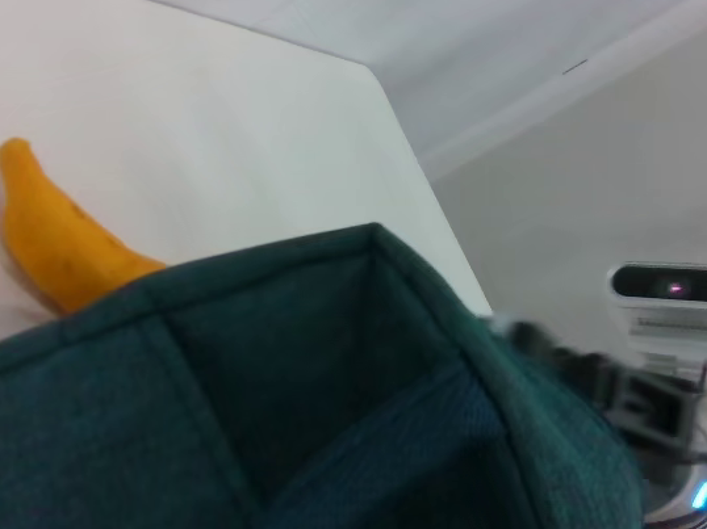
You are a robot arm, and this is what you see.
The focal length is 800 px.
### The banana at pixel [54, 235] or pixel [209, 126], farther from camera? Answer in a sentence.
Pixel [209, 126] lies farther out.

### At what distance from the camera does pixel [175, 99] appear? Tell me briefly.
Close to 20.4 inches.

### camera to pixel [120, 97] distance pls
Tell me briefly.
18.5 inches or so.

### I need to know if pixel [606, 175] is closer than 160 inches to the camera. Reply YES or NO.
YES

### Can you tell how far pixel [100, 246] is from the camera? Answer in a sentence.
I'd say 13.6 inches.

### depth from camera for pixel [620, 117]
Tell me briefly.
61.7 inches from the camera.

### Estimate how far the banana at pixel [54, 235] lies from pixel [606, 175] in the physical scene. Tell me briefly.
Roughly 55.3 inches in a straight line.

